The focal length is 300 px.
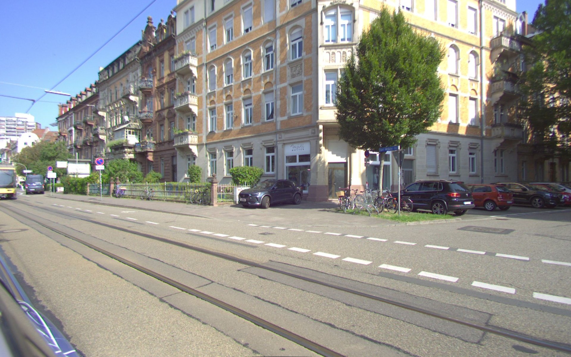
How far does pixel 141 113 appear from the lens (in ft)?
118

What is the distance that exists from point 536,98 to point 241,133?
23.9m

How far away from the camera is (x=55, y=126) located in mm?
69636

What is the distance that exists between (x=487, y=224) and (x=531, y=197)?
11410 millimetres

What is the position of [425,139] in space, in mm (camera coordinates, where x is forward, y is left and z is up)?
(22224, -10795, 2721)

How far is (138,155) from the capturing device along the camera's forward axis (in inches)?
1458

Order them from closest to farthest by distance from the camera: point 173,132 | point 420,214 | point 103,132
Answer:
point 420,214, point 173,132, point 103,132

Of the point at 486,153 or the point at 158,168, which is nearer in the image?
the point at 486,153

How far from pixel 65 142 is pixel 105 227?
68.7 m

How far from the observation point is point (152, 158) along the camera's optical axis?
35350mm

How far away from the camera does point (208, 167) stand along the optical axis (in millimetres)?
28219

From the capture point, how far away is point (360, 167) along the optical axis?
19255mm

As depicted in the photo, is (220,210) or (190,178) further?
(190,178)

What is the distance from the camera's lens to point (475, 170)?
2524 cm

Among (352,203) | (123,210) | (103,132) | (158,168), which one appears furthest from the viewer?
(103,132)

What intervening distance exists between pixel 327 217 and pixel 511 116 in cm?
2497

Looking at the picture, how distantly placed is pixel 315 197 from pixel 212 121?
565 inches

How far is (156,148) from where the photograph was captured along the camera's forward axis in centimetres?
3526

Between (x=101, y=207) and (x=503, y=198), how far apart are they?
79.0 ft

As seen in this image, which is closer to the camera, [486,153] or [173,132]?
[486,153]

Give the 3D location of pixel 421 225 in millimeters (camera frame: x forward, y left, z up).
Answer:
(10820, -5113, -1691)

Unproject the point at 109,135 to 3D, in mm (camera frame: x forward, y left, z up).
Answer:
(45717, 26378, 6246)

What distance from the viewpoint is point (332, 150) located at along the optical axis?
1970 cm
